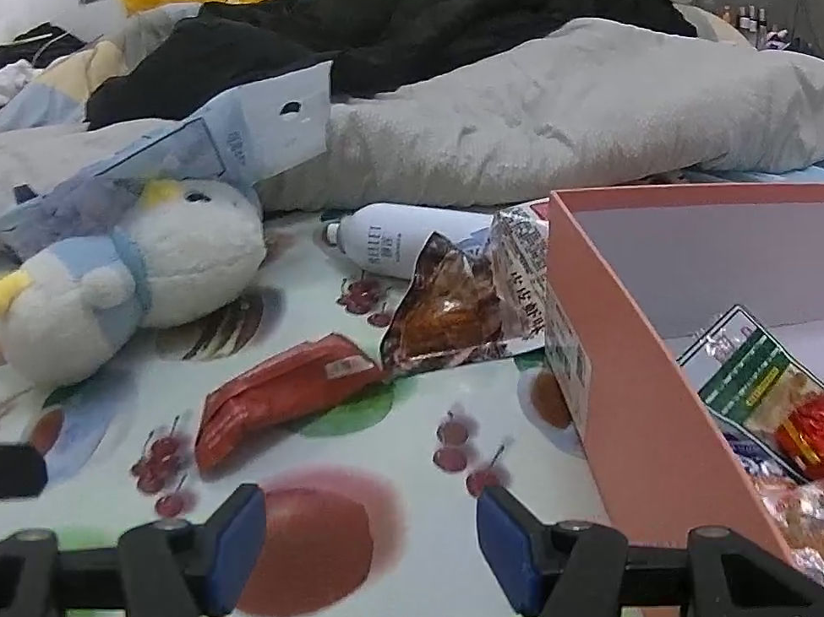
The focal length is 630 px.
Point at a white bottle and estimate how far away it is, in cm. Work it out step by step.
Location: (404, 235)
Opposite edges: (402, 280), (409, 206)
Apparent span = sqrt((409 - 402)^2 + (280 - 206)^2) = 74 px
Real span ≈ 6.0 cm
Distance from the camera = focal length * real span / apparent span = 630 * 6.0 / 74 = 51.1 cm
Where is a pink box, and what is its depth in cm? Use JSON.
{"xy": [632, 349], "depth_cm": 24.8}
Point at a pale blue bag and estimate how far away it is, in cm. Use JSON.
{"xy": [193, 164], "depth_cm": 46.5}
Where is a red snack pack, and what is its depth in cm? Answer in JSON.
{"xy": [281, 392], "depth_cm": 37.4}
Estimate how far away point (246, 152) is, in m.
0.495
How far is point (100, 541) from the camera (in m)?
0.318
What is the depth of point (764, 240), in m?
0.367
